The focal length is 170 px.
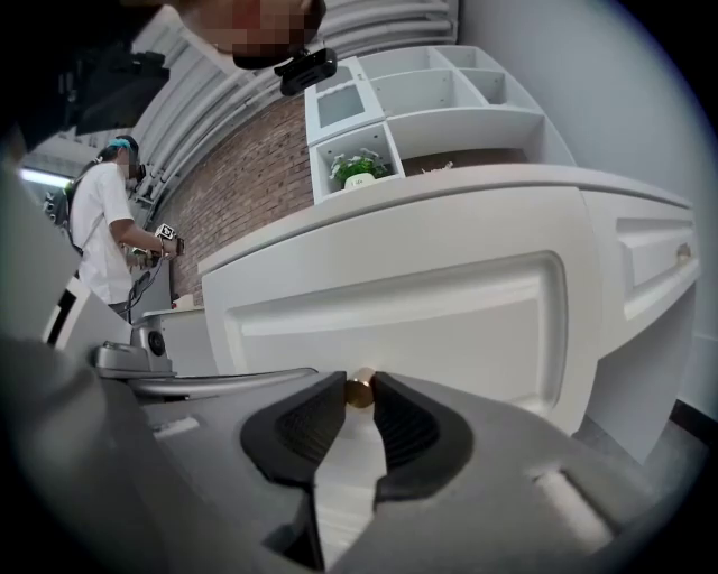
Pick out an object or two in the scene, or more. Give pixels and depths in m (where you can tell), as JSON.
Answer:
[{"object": "small brass knob", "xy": [359, 388], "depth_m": 0.097}, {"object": "person", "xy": [106, 225]}, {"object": "green plant", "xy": [359, 167], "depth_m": 0.512}]

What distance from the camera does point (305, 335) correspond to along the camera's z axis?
0.120 metres

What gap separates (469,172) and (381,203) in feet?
0.225

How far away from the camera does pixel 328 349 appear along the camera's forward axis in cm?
11.6

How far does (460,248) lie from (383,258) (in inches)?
1.94

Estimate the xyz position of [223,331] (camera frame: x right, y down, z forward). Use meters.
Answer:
(-0.138, 0.044, 0.141)

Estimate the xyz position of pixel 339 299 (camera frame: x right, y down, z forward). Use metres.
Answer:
(-0.015, 0.009, 0.114)

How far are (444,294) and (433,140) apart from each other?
798mm

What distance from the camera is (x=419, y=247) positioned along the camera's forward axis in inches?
3.93

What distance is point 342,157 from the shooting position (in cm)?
50.8

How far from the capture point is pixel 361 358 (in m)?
0.110

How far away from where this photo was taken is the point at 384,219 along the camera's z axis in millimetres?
104

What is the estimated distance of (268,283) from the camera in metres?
0.124

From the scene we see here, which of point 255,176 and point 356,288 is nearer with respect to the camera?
point 356,288

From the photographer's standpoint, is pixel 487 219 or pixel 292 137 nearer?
pixel 487 219

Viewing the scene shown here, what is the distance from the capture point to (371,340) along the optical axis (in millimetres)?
110

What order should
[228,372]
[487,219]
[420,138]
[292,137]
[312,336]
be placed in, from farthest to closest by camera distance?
[292,137] → [420,138] → [228,372] → [312,336] → [487,219]

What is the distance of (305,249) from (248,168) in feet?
4.821
